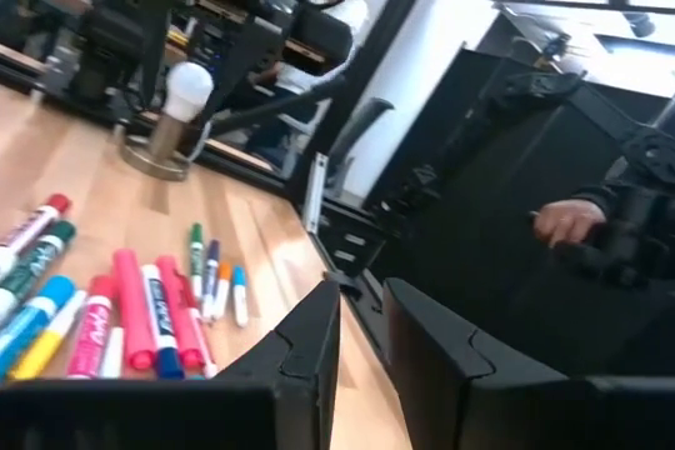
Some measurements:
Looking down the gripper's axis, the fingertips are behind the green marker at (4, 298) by 12 centimetres.
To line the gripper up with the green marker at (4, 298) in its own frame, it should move 21 centimetres left and 7 centimetres down.
